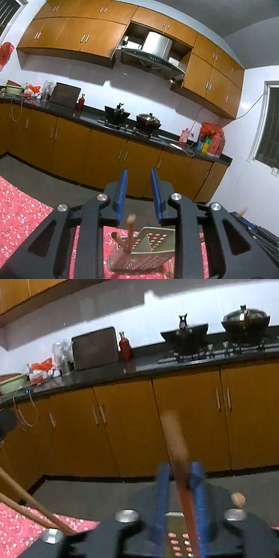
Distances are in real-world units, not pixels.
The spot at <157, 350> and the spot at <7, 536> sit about 1.63 m from each other.
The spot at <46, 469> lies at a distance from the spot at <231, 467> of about 1.43 m.
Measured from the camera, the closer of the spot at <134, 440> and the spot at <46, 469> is the spot at <134, 440>.
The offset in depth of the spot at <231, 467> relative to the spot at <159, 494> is 1.32 m.
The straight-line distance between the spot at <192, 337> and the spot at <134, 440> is 0.72 m.
